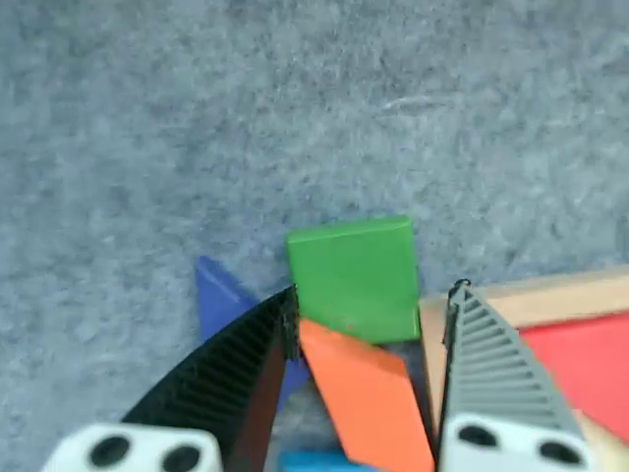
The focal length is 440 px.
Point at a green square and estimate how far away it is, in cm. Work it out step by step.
Location: (355, 269)
Opposite edges: (297, 292), (417, 276)
Size in pixels = √((417 - 297)² + (292 - 276)²) = 121 px
Physical size ≈ 3.3 cm
Depth = focal length · physical size / size in pixels = 440 · 3.3 / 121 = 12.0 cm
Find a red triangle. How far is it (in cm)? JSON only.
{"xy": [584, 353], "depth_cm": 12.6}
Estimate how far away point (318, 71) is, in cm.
11.9
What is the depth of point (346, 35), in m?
0.117
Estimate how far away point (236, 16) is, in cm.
11.6
